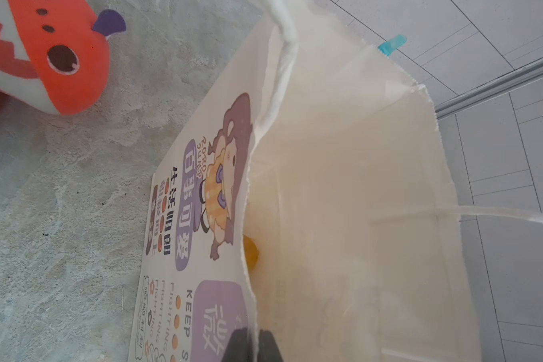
Question: how much to nudge the hand left or right for the red-orange shark toy
Use a full sentence.
Answer: I need to move sideways to line up with the red-orange shark toy, and the move is 0.192 m to the left.

Question: Determine the axial distance between the fingertips and the red-orange shark toy. Use a full sentence.
Answer: Only counting the approach direction, the red-orange shark toy is forward of the fingertip plane by 0.181 m.

